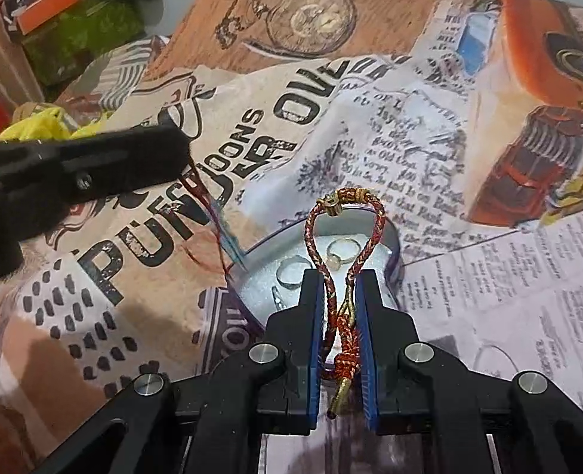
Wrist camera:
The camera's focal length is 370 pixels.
**Question:** I'm trying to figure out how much farther back the point at (107, 283) is than the point at (436, 405). Any idea? Answer in inches.
**Answer:** 5.8 in

**Question:** Roughly how far is the point at (436, 405) from the point at (89, 185) in the actual scene? Answer in inches.
**Answer:** 3.7 in

**Question:** How far into the scene is the point at (96, 40), counting from the camera? Answer in inches.
**Answer:** 49.2 in

**Question:** What's the z-distance of the point at (334, 206) from the camera? Answer in inches.
**Answer:** 5.9 in

**Question:** Can you tell how far the point at (89, 185) is from the camera? Answer in inches.
**Answer:** 3.4 in

